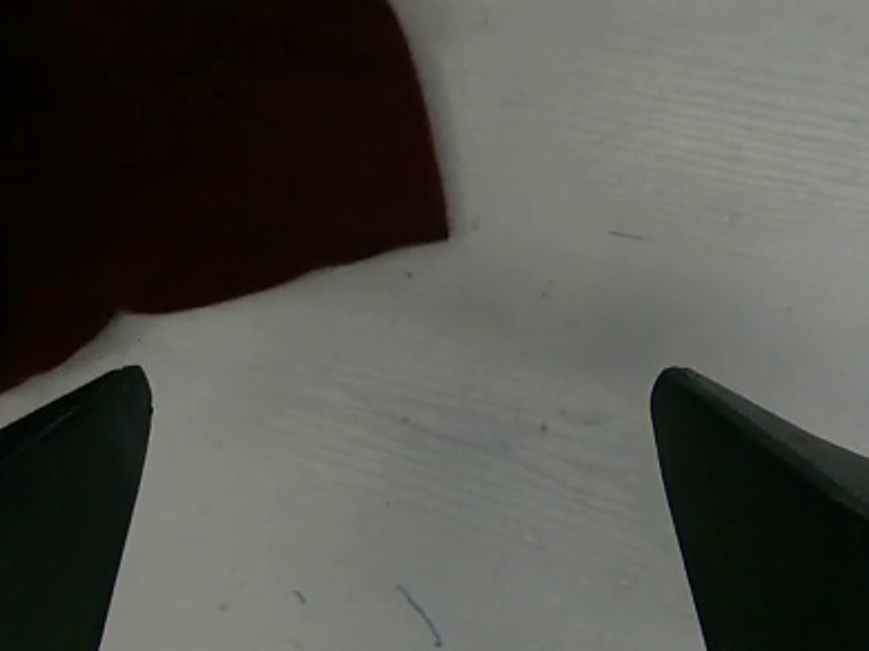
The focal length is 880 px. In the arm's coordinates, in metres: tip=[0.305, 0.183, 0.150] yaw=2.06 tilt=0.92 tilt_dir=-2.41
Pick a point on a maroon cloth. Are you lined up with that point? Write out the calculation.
Maroon cloth: pixel (41, 52)
Where the gripper would land if it went straight down: (534, 341)
Offset right in the image: about -0.181 m
Offset up in the image: about 0.104 m
Image right, in the arm's axes = (cos(yaw), sin(yaw)) = (cos(2.06), sin(2.06)) = (-0.470, 0.883)
Image up, in the arm's axes = (-sin(yaw), cos(yaw)) = (-0.883, -0.470)
Move = offset right * image right + offset up * image up = -0.181 * (-0.470, 0.883) + 0.104 * (-0.883, -0.470) = (-0.007, -0.209) m
Goal = tip + move = (0.305, 0.183) + (-0.007, -0.209) = (0.298, -0.026) m
Distance to move = sqrt((-0.007)^2 + (-0.209)^2) = 0.209 m
Lined up (within 0.02 m)? 0.209 >= 0.02, so no
